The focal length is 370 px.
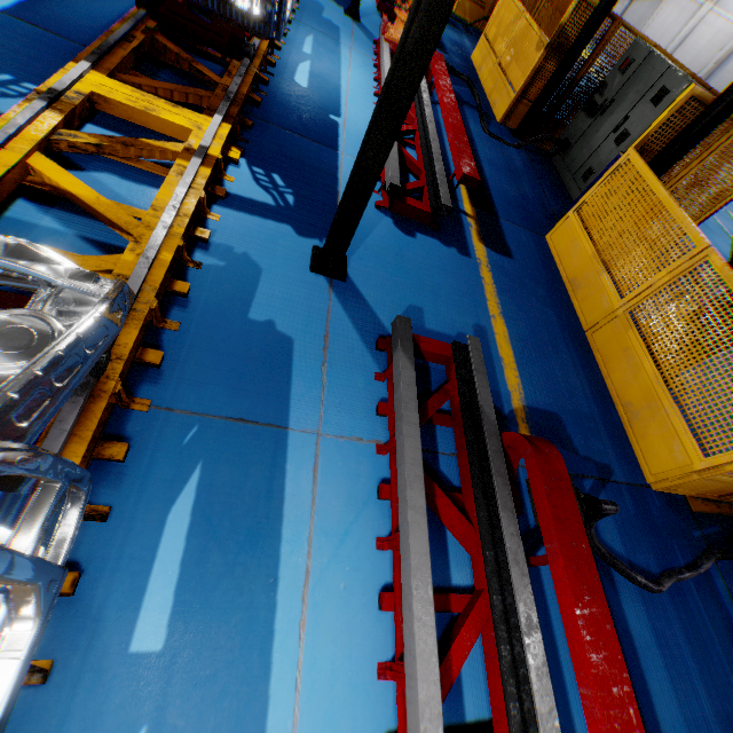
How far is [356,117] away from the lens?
18.4ft

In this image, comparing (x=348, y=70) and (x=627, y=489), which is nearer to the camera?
(x=627, y=489)

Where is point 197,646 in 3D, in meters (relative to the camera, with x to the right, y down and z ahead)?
(-0.84, 1.40, 1.83)

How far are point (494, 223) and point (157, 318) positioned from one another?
4.82 meters

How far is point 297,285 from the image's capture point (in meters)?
3.34

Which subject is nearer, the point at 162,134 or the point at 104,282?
the point at 104,282

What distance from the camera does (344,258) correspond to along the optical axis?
357 cm

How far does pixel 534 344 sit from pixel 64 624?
14.7 feet

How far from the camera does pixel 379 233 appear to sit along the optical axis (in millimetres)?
4258

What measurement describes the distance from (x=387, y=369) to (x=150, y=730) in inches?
96.2

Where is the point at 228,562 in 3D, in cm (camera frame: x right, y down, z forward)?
(-77, 110, 206)

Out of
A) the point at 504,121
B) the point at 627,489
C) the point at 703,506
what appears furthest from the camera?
the point at 504,121

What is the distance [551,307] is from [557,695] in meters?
4.03

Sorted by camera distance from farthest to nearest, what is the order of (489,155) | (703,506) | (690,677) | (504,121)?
1. (504,121)
2. (489,155)
3. (703,506)
4. (690,677)

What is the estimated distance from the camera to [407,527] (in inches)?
85.7

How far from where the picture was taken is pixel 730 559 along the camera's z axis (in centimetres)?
344

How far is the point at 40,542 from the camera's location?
1.17 m

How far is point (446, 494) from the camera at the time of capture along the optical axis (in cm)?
273

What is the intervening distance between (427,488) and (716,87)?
29850 millimetres

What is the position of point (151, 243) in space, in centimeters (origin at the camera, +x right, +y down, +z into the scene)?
(-156, -89, 266)

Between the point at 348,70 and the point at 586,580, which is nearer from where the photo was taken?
the point at 586,580

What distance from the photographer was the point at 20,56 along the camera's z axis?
3.52 meters

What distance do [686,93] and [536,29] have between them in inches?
194
